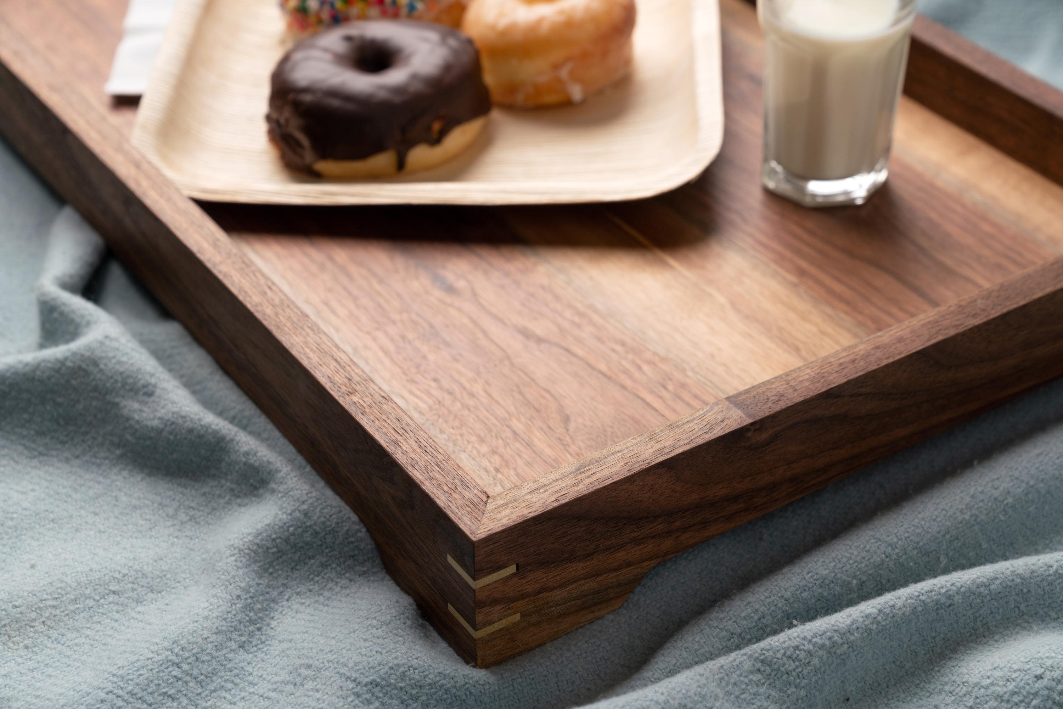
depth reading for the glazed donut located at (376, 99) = 655 millimeters.
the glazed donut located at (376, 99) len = 88 millimeters.
